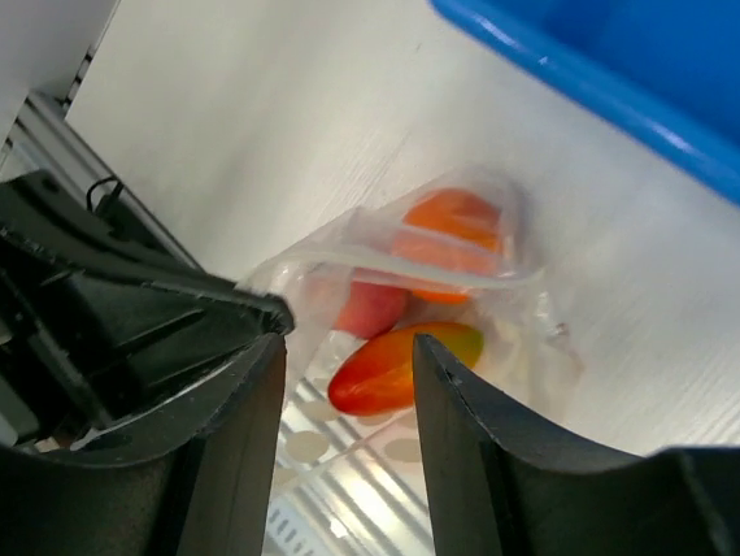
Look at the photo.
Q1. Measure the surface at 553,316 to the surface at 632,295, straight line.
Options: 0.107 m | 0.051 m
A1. 0.051 m

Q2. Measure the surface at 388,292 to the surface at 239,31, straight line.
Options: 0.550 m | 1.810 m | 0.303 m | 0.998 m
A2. 0.303 m

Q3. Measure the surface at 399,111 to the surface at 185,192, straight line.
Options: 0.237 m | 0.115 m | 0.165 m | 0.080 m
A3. 0.237 m

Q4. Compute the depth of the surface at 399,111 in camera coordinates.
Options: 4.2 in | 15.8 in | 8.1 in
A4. 15.8 in

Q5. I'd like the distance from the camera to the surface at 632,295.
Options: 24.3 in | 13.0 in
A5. 13.0 in

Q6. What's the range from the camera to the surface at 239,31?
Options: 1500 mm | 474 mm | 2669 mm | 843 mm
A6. 474 mm

